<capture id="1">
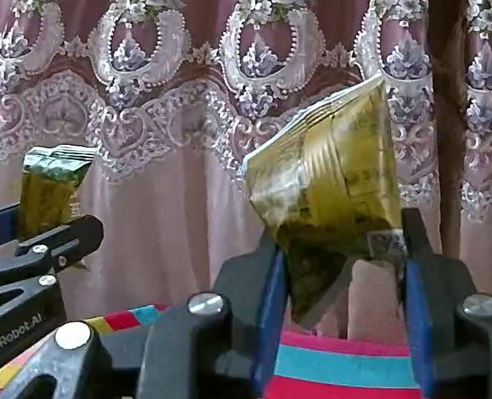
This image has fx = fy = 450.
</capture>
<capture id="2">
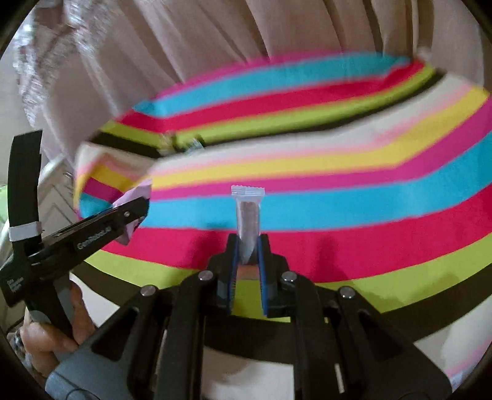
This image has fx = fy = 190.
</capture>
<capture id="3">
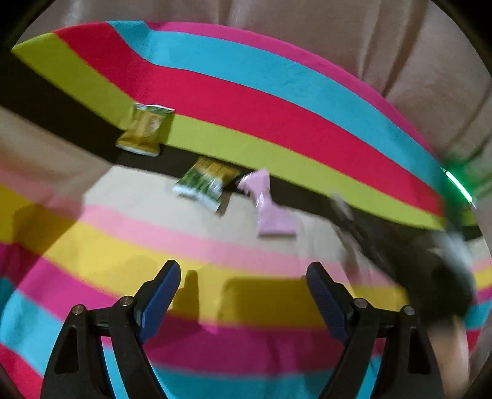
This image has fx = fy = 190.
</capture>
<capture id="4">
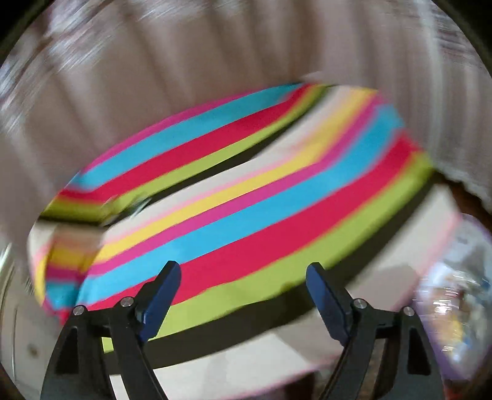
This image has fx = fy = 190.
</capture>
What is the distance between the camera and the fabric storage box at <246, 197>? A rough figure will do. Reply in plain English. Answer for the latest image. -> The depth of the fabric storage box at <246, 197> is 35cm.
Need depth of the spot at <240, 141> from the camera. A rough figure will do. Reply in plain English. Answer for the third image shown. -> The camera depth at the spot at <240, 141> is 22cm.
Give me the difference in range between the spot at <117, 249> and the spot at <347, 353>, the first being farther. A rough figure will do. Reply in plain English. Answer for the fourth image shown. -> The camera's distance to the spot at <117, 249> is greater than its distance to the spot at <347, 353> by 30cm.
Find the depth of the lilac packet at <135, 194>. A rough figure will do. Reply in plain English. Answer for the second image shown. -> The lilac packet at <135, 194> is at a depth of 19cm.
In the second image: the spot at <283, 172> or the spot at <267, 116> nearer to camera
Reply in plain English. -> Of the two, the spot at <283, 172> and the spot at <267, 116>, the one nearest the camera is the spot at <283, 172>.
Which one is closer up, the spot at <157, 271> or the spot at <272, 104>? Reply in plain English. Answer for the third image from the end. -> Of the spot at <157, 271> and the spot at <272, 104>, the lower depth value goes to the spot at <157, 271>.
